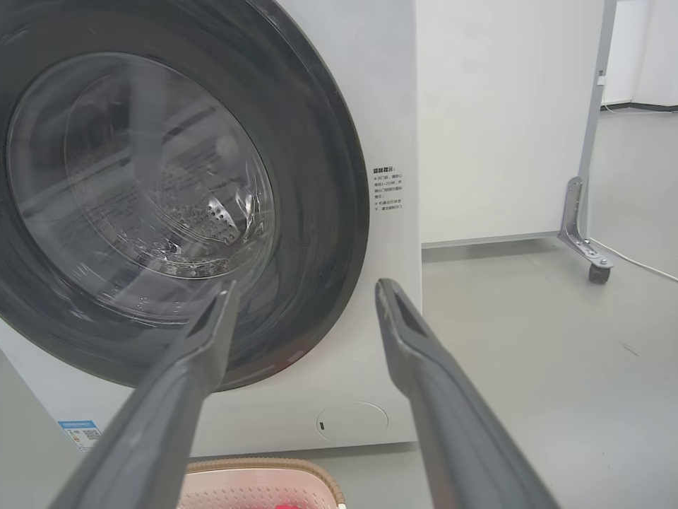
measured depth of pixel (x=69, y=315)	419 mm
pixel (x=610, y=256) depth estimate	1054 mm
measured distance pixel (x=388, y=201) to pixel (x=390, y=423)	363 mm
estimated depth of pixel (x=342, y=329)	453 mm
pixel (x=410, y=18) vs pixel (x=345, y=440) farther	Pixel (x=345, y=440)
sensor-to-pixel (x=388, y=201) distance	383 mm
